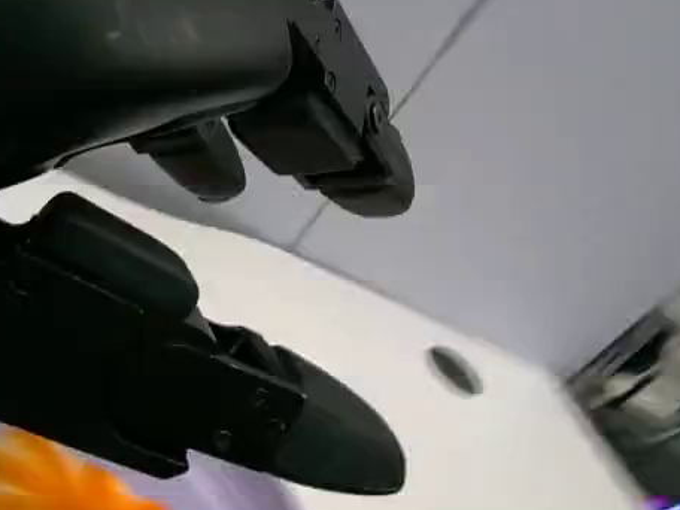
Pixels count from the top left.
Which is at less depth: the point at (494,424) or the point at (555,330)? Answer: the point at (494,424)
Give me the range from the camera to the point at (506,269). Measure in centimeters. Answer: about 53.6 cm
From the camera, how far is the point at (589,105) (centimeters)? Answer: about 45.5 cm
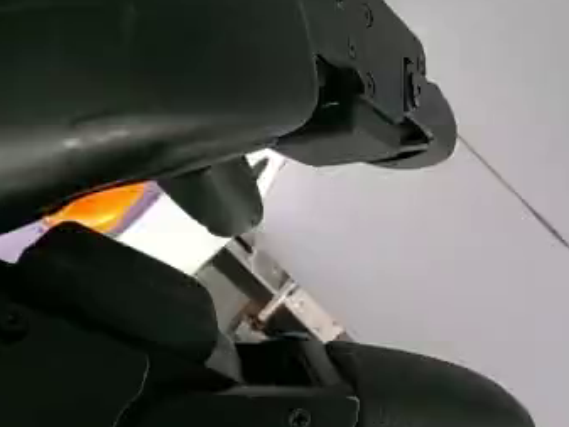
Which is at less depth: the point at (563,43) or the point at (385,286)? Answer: the point at (563,43)
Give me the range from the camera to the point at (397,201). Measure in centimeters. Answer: about 66.1 cm
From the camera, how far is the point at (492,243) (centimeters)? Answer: about 61.1 cm
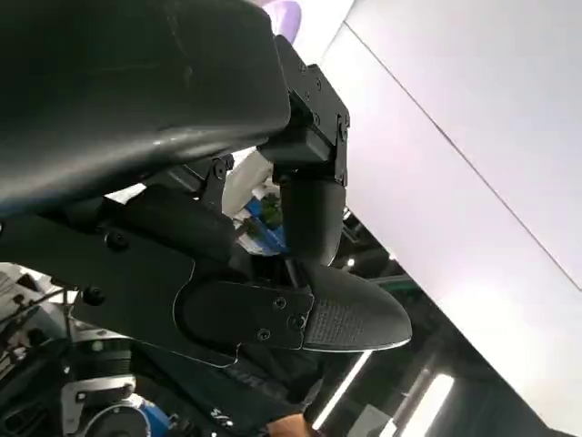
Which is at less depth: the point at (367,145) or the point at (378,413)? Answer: the point at (367,145)
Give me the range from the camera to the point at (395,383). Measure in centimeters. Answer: about 301.7 cm
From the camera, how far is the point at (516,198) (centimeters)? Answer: about 56.4 cm
